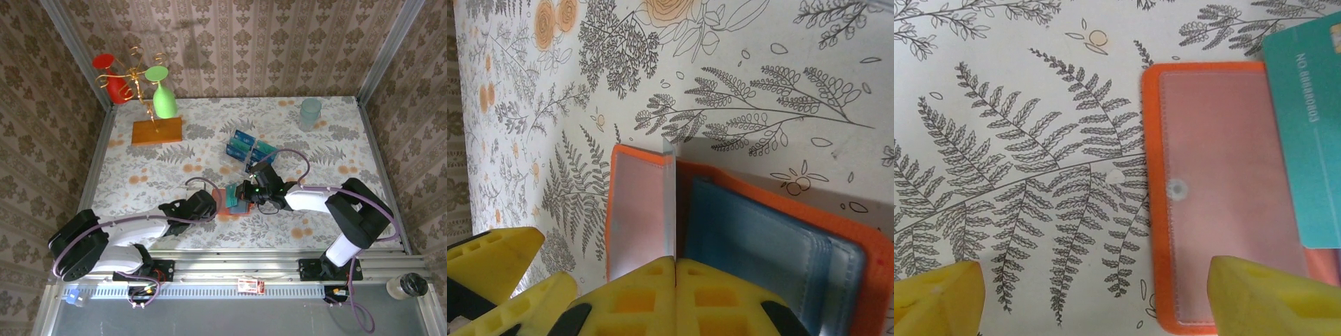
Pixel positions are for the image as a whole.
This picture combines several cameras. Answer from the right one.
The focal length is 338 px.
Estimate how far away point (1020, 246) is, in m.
0.12
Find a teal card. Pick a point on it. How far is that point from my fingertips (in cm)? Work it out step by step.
Where the fingertips would meet: pixel (1096, 275), depth ~ 9.4 cm
Teal card: pixel (1319, 139), depth ~ 12.4 cm
Ahead = object depth - fingertip depth = 12.4 - 9.4 = 3.0 cm
Right of the fingertips ~ 8.4 cm
Down from the fingertips ~ -3.9 cm
Straight-line distance = sqrt(ahead**2 + right**2 + down**2) = sqrt(3.0**2 + 8.4**2 + (-3.9)**2) = 9.7 cm
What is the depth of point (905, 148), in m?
0.12
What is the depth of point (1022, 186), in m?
0.12
